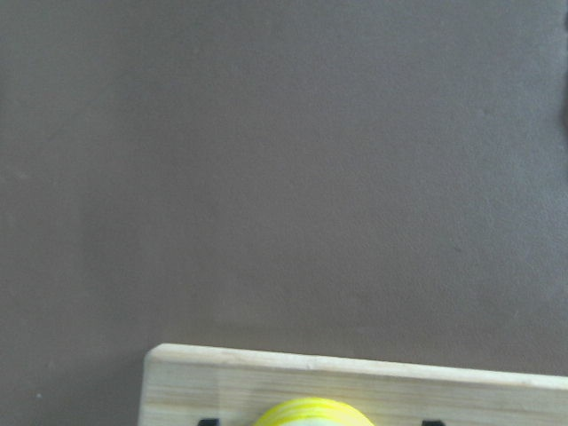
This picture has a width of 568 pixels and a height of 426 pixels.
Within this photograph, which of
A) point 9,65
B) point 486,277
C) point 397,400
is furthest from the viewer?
point 9,65

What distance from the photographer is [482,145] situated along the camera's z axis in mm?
183

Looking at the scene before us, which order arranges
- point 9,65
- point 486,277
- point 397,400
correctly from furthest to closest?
point 9,65 → point 486,277 → point 397,400

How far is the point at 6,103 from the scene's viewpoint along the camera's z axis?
0.198 m

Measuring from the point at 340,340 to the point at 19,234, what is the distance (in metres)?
0.154

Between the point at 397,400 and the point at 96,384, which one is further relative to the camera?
the point at 96,384

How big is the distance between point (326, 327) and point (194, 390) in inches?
2.33

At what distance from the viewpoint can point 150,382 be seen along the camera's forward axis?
6.34 inches

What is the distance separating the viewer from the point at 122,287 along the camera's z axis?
18.5 centimetres

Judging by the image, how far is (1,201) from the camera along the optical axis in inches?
7.57

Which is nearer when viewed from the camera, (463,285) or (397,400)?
(397,400)

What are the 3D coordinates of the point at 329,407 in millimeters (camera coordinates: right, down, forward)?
(16, 73, 152)

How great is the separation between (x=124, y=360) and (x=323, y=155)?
0.416ft

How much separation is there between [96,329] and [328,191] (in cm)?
12.1

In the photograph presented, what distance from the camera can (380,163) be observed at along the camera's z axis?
185 mm

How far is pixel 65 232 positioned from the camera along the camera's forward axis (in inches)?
7.44

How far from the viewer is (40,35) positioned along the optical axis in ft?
0.661

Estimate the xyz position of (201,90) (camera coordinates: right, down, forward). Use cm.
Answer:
(-4.0, -5.7, 19.4)

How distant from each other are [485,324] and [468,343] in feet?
0.035

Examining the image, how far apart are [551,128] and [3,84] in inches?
10.15

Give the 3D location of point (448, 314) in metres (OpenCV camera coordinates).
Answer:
(0.070, 0.044, 0.176)

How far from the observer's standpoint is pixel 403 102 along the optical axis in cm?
18.8

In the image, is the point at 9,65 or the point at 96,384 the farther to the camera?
the point at 9,65
